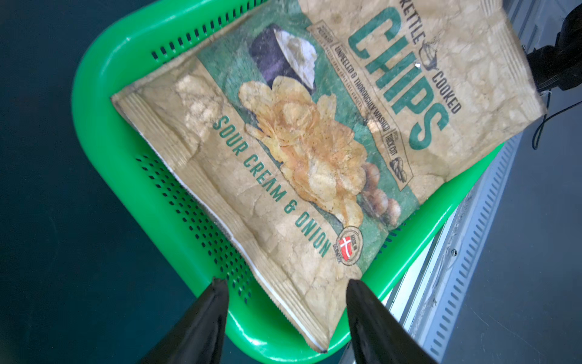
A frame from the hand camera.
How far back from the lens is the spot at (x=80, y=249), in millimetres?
Its depth is about 192 mm.
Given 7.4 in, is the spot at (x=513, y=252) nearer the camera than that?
no
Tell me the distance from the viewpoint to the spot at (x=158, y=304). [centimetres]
Around 20.5 cm.
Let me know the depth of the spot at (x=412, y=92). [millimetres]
It's about 174 mm away.
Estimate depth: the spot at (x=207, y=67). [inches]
5.5 in from the camera.
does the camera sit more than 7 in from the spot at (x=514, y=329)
yes
